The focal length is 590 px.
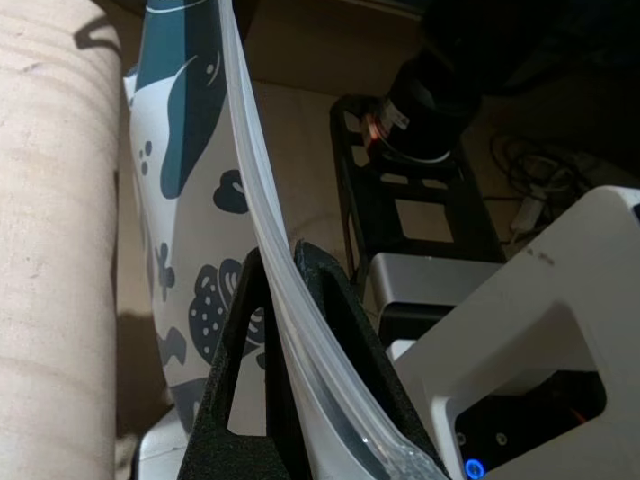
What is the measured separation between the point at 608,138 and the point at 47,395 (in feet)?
6.439

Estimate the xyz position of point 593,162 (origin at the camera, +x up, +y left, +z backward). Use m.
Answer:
(0.215, -0.756, -1.775)

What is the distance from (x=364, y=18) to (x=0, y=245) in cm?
132.1

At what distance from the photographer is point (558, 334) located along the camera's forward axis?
0.344 meters

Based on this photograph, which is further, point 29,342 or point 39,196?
point 39,196

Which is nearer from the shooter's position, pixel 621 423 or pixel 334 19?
pixel 621 423

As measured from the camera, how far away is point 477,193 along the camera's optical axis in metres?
0.646

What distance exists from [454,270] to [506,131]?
141.2cm

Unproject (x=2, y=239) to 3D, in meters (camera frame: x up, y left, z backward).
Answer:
(0.001, 0.115, -0.197)

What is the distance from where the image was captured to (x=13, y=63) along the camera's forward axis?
0.818ft

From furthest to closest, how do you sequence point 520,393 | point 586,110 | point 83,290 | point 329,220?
point 586,110
point 329,220
point 520,393
point 83,290

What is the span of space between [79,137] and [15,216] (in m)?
0.054

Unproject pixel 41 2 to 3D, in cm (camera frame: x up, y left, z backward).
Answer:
(12.0, 14.0, -28.1)

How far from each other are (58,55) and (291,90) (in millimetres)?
1327

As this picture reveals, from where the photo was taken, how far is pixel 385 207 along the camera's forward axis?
57.9 cm

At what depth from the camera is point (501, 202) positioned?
5.307ft

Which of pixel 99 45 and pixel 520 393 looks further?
pixel 520 393

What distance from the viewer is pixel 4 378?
0.553 feet

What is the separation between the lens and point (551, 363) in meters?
0.374

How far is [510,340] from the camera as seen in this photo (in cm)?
35.6

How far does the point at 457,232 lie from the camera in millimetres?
605

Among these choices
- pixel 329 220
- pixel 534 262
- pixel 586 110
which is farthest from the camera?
pixel 586 110

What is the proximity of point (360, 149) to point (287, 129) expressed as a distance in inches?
33.84
